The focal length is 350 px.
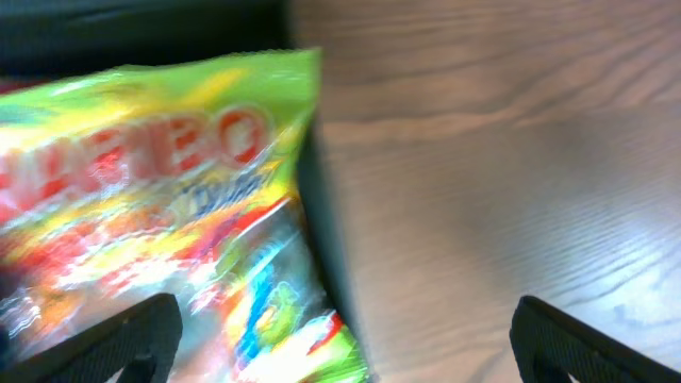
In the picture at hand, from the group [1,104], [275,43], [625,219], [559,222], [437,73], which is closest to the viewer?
[1,104]

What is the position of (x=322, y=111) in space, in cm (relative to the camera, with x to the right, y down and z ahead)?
(-1.3, -5.2, 22.3)

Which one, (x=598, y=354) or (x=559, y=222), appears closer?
(x=598, y=354)

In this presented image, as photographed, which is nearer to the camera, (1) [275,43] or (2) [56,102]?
(2) [56,102]

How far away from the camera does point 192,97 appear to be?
0.121 m

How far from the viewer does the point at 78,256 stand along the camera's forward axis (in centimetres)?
12.5

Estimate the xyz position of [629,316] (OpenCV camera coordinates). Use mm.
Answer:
(269, 117, 321)

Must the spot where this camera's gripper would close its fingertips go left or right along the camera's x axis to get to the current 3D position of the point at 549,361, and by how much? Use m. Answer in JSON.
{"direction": "right", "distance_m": 0.049}

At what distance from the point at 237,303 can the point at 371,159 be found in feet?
0.431

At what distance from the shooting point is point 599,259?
304 mm

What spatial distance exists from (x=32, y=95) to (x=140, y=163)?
3.6 cm

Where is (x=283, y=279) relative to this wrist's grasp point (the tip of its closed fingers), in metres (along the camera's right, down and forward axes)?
(-0.026, 0.005, 0.058)

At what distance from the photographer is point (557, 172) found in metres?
0.281

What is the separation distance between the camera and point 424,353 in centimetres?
26.0

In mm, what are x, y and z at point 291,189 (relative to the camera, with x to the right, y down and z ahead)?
(-23, -1, 156)

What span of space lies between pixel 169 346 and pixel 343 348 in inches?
3.43

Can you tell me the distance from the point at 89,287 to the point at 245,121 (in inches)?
3.31

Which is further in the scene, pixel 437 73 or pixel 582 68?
pixel 582 68

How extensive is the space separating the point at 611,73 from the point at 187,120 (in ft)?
1.100

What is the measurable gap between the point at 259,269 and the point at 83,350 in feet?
0.272

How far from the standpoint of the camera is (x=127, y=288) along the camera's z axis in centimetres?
12.9

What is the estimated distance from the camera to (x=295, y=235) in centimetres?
16.1

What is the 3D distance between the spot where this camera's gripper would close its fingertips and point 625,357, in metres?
0.062

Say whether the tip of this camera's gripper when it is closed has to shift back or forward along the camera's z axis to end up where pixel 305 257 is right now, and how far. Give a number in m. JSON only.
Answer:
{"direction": "forward", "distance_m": 0.067}

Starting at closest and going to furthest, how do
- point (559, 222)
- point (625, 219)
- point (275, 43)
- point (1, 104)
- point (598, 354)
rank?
point (598, 354) → point (1, 104) → point (275, 43) → point (559, 222) → point (625, 219)

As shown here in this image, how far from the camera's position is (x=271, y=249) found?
152 millimetres

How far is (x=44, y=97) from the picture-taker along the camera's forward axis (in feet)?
0.354
